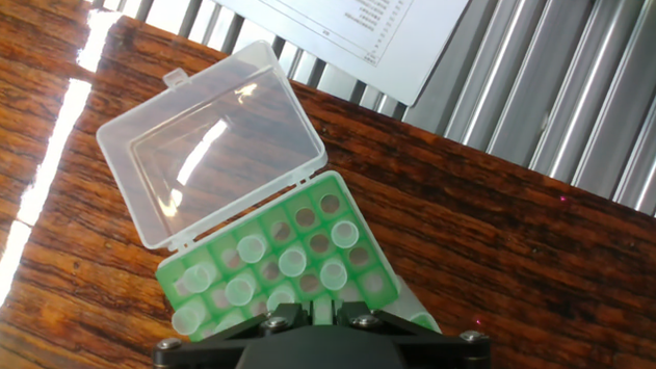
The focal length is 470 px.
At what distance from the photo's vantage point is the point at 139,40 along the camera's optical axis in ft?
1.335

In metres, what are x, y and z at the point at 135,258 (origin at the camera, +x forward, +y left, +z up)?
(0.412, 0.167, -0.064)

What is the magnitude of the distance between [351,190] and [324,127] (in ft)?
0.197

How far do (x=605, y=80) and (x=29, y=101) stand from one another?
498mm

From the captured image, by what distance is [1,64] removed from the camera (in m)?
0.410

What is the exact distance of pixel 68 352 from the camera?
1.370 ft

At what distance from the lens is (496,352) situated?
0.410 meters

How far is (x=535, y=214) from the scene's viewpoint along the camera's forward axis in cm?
40.5

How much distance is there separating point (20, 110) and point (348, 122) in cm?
28.6

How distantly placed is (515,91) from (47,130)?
40.6 cm

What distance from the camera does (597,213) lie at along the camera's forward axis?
40.5 cm

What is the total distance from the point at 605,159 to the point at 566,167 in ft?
0.114

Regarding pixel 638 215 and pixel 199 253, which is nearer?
pixel 199 253

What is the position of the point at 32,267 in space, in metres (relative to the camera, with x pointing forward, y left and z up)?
(0.416, 0.259, -0.073)

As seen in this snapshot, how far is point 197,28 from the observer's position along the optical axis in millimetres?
407

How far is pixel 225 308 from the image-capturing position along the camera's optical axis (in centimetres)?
26.9

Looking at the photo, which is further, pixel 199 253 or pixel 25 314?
pixel 25 314

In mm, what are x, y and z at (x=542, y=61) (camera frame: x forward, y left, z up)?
(403, -184, 105)

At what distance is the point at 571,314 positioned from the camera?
0.408 meters

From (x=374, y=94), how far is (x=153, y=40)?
7.74 inches

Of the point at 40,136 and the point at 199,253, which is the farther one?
the point at 40,136
